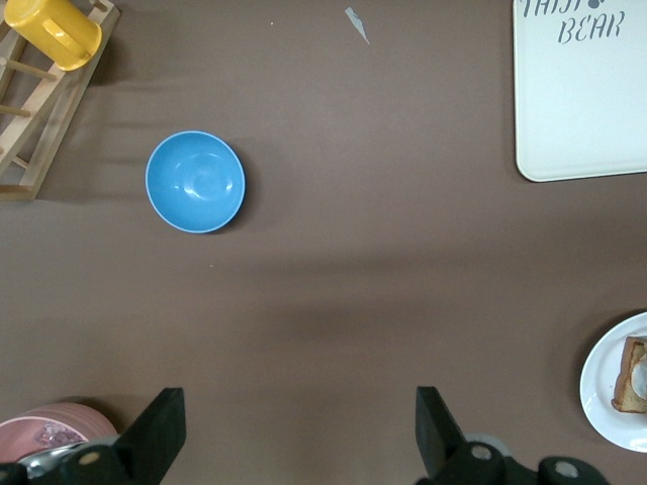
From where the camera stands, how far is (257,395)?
61.6 centimetres

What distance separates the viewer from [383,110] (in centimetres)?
53.8

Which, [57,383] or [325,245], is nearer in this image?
[325,245]

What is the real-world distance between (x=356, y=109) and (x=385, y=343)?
0.34 metres

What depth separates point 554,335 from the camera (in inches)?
22.70

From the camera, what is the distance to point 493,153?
54.0 cm

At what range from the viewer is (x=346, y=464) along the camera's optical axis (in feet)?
2.06

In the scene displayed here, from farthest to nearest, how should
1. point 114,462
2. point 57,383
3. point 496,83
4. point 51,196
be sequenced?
point 57,383 → point 51,196 → point 496,83 → point 114,462

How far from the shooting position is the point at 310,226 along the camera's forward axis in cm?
56.9

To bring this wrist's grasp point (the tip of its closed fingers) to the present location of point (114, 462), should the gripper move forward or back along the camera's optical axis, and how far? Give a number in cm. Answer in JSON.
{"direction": "back", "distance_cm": 6.2}

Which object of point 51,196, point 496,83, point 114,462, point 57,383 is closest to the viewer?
point 114,462

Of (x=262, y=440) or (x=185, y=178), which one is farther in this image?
(x=262, y=440)

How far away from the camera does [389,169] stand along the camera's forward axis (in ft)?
1.81

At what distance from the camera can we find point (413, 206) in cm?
55.7

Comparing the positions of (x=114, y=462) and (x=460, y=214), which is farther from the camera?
(x=460, y=214)

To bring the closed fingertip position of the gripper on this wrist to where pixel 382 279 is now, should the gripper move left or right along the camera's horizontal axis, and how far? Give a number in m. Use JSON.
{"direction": "right", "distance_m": 0.092}

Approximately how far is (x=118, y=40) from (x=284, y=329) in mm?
474

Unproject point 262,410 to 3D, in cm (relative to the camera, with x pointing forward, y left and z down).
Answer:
(62.0, 10.3, 26.0)

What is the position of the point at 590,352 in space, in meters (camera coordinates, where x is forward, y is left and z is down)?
(0.550, -0.374, 0.149)

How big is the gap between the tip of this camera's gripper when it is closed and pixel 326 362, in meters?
0.45

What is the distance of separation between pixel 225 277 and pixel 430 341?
0.32m

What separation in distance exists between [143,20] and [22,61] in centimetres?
18.2

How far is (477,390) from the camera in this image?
0.60m

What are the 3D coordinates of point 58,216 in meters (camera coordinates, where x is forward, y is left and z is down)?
(0.586, 0.406, -0.046)

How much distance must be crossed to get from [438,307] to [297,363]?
0.23 meters

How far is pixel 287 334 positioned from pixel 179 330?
16.9 cm

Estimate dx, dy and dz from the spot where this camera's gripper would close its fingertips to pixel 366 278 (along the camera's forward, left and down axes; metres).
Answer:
(0.413, -0.068, -0.016)
